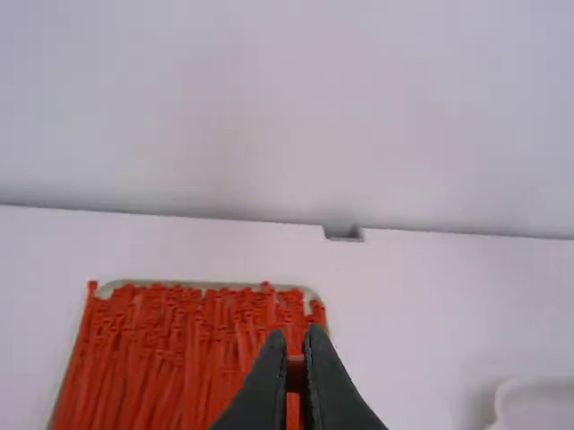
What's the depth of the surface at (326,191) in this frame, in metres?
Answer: The surface at (326,191) sits about 0.532 metres away.
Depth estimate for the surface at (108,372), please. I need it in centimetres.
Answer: About 32.1 centimetres from the camera.
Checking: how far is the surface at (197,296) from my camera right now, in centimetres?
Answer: Its depth is about 39.9 centimetres.
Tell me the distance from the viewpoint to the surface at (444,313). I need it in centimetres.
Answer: Looks like 47.8 centimetres.
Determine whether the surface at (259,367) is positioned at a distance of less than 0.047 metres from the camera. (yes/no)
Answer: no
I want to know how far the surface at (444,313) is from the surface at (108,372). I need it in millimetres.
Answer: About 409 millimetres apart.
